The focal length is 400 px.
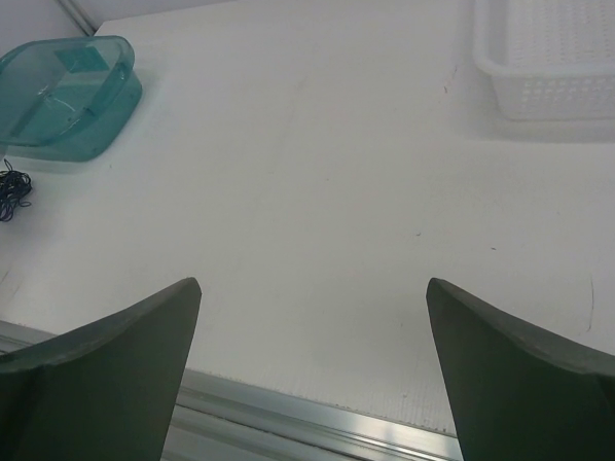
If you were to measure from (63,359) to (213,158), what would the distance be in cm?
56.5

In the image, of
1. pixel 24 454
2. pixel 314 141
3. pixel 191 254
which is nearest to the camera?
pixel 24 454

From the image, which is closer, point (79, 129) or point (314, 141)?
point (314, 141)

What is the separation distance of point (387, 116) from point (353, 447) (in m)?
0.411

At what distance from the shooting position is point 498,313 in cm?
10.2

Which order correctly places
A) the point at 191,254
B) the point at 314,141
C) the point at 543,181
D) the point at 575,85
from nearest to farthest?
the point at 575,85, the point at 543,181, the point at 191,254, the point at 314,141

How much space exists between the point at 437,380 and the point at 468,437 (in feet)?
0.939

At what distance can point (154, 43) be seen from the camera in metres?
0.847

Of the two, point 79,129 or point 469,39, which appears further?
point 79,129

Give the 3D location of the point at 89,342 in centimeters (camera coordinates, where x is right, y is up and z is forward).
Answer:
(-4.5, -2.3, 8.2)

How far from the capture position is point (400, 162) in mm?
509

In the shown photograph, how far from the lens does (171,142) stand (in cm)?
66.0

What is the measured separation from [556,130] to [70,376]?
0.543m

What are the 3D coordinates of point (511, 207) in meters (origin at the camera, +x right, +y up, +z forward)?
(0.226, 0.026, 0.437)

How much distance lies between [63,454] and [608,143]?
55.3cm

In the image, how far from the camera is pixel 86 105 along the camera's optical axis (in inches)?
24.70

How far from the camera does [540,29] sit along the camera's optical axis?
543mm

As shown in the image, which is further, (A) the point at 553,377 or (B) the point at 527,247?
(B) the point at 527,247

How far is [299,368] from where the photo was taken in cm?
41.2

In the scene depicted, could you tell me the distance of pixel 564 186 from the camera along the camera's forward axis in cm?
43.2

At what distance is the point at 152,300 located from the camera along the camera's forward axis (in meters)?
0.112

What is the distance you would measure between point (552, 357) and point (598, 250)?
1.310ft

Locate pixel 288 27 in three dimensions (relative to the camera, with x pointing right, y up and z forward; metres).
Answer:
(-0.034, 0.371, 0.735)
